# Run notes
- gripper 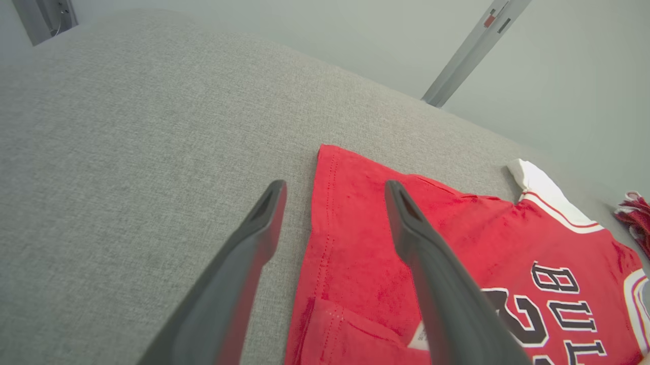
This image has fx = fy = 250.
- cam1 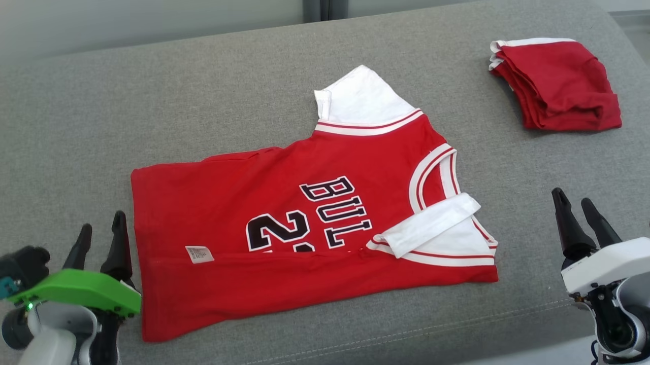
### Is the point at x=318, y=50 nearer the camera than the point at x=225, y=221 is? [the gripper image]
Nope

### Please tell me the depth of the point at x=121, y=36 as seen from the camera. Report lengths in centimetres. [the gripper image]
25.7 cm

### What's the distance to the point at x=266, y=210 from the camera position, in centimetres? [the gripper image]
8.9 cm

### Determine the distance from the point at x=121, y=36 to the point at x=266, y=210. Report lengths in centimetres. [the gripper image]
30.8 cm

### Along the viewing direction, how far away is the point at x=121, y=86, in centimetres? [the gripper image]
21.0 cm

